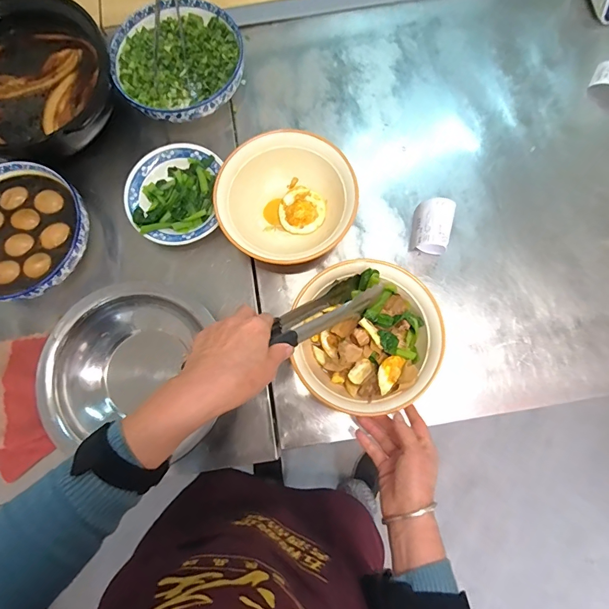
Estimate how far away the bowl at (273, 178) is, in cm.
62.3
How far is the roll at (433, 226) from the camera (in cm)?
63.2
